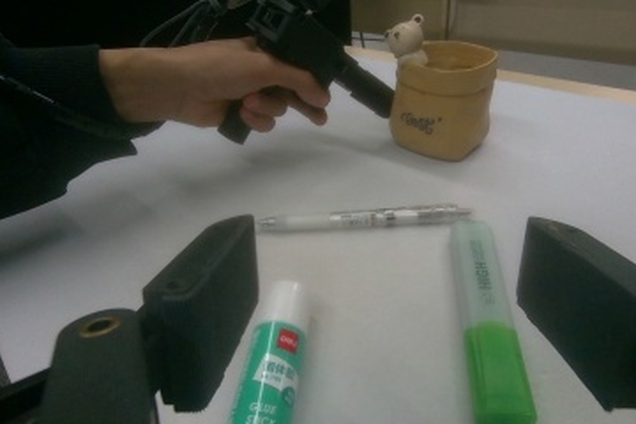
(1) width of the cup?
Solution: The real-world width of the cup is close to 7.4 cm.
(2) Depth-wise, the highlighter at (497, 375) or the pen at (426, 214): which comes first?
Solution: Comparing how far the highlighter at (497, 375) and the pen at (426, 214) are from the camera, the nearer is the highlighter.
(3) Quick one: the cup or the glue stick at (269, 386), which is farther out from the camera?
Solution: When the glue stick at (269, 386) and the cup are compared by camera distance, the farther is the cup.
